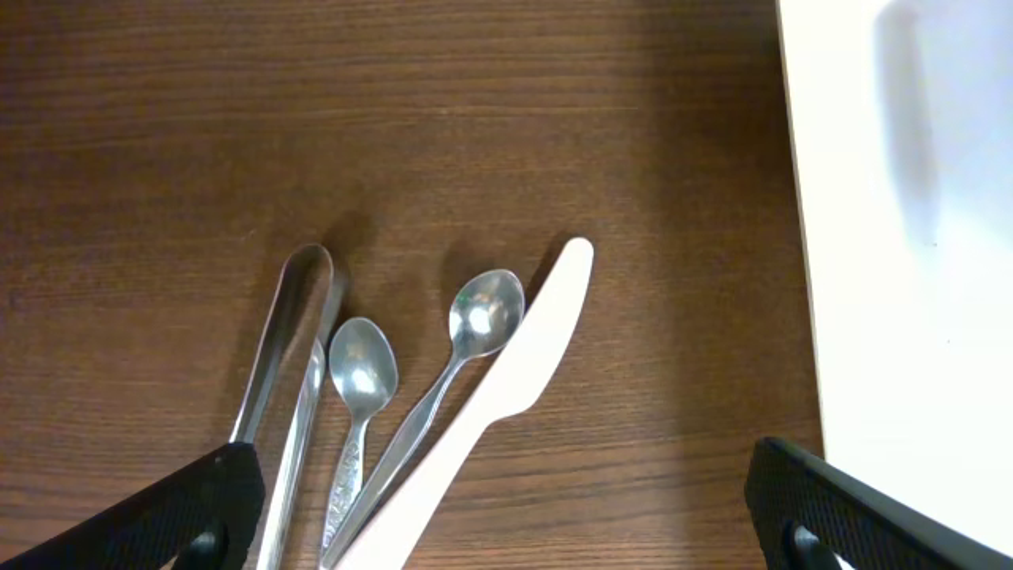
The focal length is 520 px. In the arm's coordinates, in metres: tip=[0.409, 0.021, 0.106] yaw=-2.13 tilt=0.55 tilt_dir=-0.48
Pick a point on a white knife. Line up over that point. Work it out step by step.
White knife: pixel (512, 387)
Where the gripper would land: (517, 396)
Offset right in the picture ≈ -0.002 m
Offset up in the picture ≈ 0.005 m
Picture right, in the arm's axes = (cos(yaw), sin(yaw)) = (cos(-2.13), sin(-2.13)) = (-0.531, -0.848)
Picture up, in the arm's axes = (-sin(yaw), cos(yaw)) = (0.848, -0.531)
Move = offset right · picture right + offset up · picture up = -0.002 · (-0.531, -0.848) + 0.005 · (0.848, -0.531) = (0.005, -0.001) m
Target = tip + move = (0.409, 0.021) + (0.005, -0.001) = (0.414, 0.020) m
Distance to move = √(0.005² + (-0.001)²) = 0.005 m
Lined up before the move (within 0.02 m)? 0.005 < 0.02, so yes
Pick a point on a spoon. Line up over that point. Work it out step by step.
Spoon: pixel (360, 361)
Where the gripper would land: (517, 396)
Offset right in the picture ≈ -0.060 m
Offset up in the picture ≈ 0.014 m
Picture right, in the arm's axes = (cos(yaw), sin(yaw)) = (cos(-2.13), sin(-2.13)) = (-0.531, -0.848)
Picture up, in the arm's axes = (-sin(yaw), cos(yaw)) = (0.848, -0.531)
Move = offset right · picture right + offset up · picture up = -0.060 · (-0.531, -0.848) + 0.014 · (0.848, -0.531) = (0.044, 0.043) m
Target = tip + move = (0.409, 0.021) + (0.044, 0.043) = (0.453, 0.064) m
Distance to move = √(0.044² + 0.043²) = 0.062 m
Lined up before the move (within 0.02 m)? 0.062 ≥ 0.02, so no
